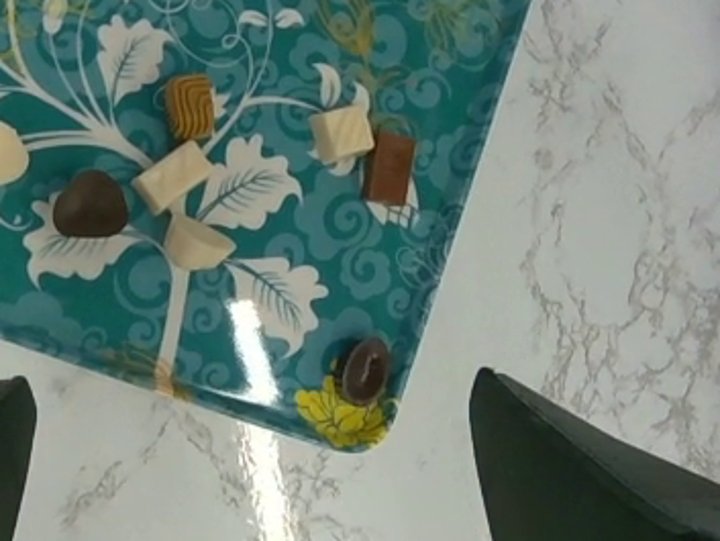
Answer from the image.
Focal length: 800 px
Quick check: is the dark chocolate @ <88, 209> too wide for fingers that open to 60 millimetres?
Nope

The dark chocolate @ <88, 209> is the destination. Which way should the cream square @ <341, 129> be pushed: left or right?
left

